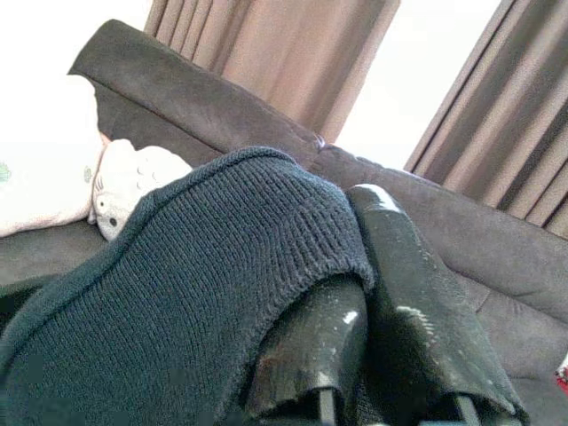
1. In the actual world, the spot at pixel 229,191 is how far from the spot at pixel 199,234? (Unit: centimetres)
1.3 centimeters
2. In the actual world, the spot at pixel 57,122 is how far from the spot at pixel 506,193?
(A) 272.4 centimeters
(B) 131.8 centimeters
B
3. In the actual world, the spot at pixel 54,381 is how far from the spot at pixel 56,130?
(A) 79.2 centimeters
(B) 48.4 centimeters
A
4. For this image, determine the depth of the spot at pixel 54,381.
(A) 9.7 centimeters
(B) 15.9 centimeters
A
5. Compared with the spot at pixel 56,130, is the spot at pixel 229,191 farther from the camera?
(A) No
(B) Yes
A
6. Does the spot at pixel 57,122 lie farther from the camera than the spot at pixel 98,389?
(A) No
(B) Yes
B
7. How far away does the spot at pixel 506,193 sit from the point where this was shot?
(A) 191.8 centimeters
(B) 120.8 centimeters
(C) 304.7 centimeters
(D) 76.0 centimeters
B
